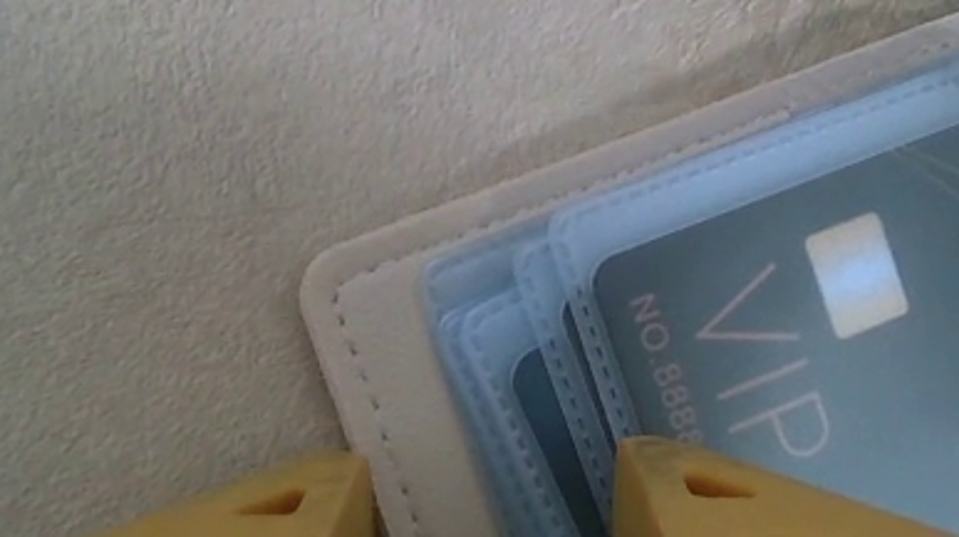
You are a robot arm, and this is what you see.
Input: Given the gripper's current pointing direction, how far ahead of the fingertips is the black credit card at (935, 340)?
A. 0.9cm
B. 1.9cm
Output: B.
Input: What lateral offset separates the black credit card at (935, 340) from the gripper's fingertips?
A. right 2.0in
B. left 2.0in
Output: A.
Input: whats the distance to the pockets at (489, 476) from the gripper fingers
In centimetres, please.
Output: 0.4cm
